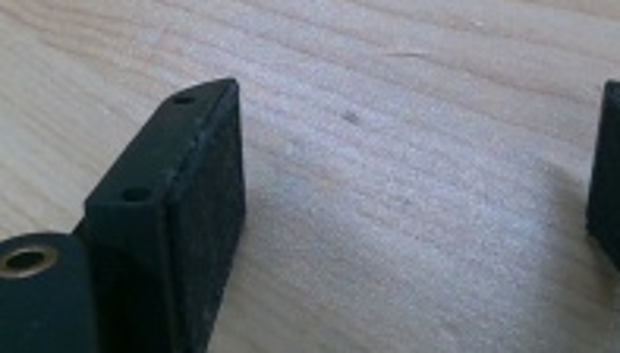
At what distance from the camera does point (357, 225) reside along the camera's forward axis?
111 mm

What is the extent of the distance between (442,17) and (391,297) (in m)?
0.054

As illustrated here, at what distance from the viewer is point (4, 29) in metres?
0.131

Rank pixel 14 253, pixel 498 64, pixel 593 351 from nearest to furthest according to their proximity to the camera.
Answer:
1. pixel 14 253
2. pixel 593 351
3. pixel 498 64

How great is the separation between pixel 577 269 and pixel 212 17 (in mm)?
79

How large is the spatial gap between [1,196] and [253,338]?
0.049 m

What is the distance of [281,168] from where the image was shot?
11.6 centimetres

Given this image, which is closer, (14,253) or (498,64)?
(14,253)

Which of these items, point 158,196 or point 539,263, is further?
point 539,263

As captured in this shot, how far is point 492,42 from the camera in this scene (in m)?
0.123

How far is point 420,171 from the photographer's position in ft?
0.375

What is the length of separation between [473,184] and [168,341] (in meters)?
0.060

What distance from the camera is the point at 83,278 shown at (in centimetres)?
6.3

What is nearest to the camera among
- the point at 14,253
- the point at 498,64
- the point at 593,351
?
the point at 14,253

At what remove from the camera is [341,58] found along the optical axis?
4.88 inches

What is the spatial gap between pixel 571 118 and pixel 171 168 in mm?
75

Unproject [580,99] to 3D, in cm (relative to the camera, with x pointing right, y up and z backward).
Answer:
(4.8, 1.4, -11.7)

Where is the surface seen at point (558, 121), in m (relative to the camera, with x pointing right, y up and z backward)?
(0.043, 0.010, -0.116)

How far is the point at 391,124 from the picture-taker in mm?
118

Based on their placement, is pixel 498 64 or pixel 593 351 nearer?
pixel 593 351

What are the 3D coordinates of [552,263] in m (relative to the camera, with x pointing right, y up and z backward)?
(0.038, -0.014, -0.106)

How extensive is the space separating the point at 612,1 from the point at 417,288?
68 millimetres

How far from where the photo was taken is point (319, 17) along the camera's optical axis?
5.03 inches
